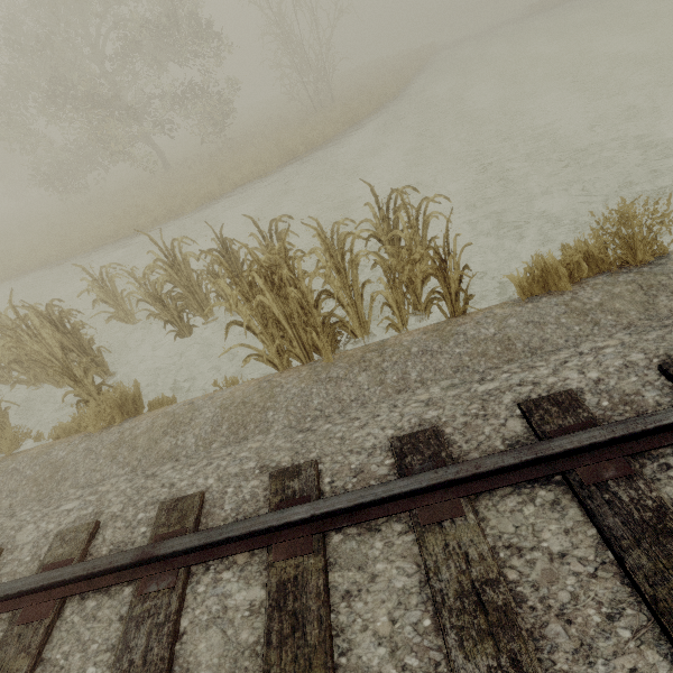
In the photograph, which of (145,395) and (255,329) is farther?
(145,395)

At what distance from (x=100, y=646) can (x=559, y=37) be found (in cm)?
2803

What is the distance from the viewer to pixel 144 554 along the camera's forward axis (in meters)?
2.48

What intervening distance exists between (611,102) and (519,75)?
289 inches

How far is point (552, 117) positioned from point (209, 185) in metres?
12.6

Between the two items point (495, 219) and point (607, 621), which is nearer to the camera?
point (607, 621)

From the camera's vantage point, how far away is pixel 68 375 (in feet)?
15.7

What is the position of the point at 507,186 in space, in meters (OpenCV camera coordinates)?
(3.64, -3.20, 7.67)

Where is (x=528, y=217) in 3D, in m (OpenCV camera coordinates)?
(3.47, -2.16, 6.52)

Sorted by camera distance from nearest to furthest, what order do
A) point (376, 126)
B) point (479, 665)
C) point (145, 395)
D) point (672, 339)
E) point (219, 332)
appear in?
1. point (479, 665)
2. point (672, 339)
3. point (145, 395)
4. point (219, 332)
5. point (376, 126)

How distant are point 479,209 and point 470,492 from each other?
6485mm

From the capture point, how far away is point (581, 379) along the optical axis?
275 centimetres

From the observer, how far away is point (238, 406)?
3.88 m

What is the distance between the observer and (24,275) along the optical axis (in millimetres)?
14803

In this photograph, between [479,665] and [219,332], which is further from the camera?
[219,332]

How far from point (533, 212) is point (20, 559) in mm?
8339

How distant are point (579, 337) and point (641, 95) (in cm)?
1034

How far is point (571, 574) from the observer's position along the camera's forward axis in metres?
1.92

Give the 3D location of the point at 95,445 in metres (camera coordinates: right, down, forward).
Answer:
(-2.78, 1.26, 4.12)

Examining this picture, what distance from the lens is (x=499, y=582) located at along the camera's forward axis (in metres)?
1.94

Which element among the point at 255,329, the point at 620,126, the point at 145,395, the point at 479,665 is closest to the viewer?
the point at 479,665

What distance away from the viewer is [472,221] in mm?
7020
